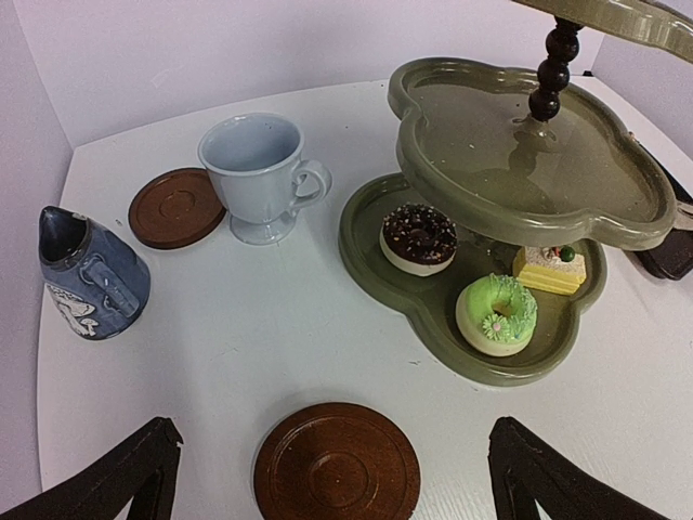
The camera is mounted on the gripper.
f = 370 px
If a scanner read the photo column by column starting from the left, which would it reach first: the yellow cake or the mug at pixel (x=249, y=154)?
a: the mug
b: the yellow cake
a

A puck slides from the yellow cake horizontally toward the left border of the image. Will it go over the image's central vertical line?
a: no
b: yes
b

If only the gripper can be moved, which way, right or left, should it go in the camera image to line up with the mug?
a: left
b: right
a

